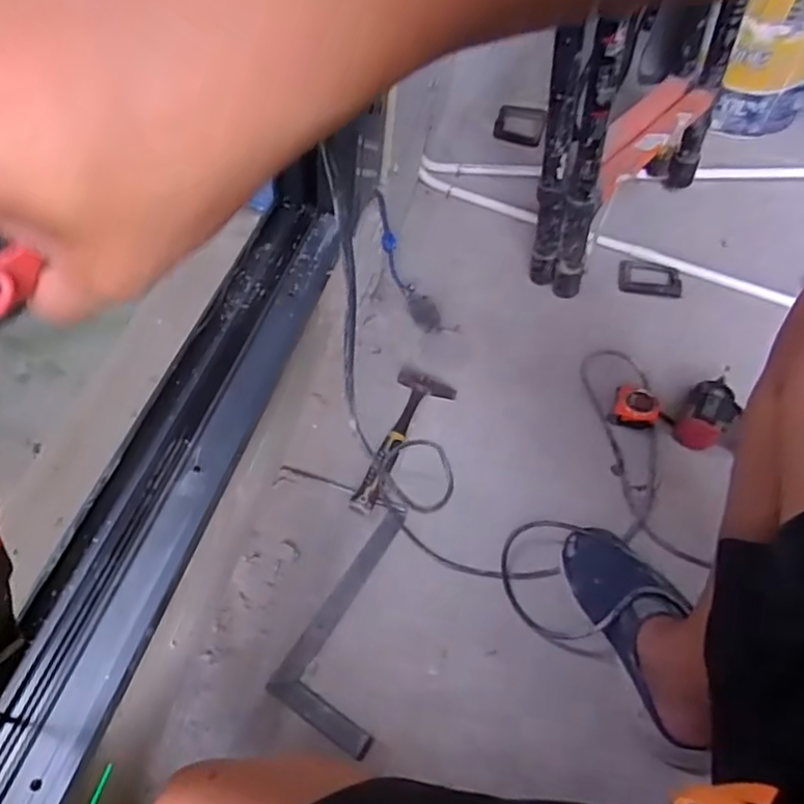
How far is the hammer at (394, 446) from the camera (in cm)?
97.2
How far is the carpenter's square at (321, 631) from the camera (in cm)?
84.9
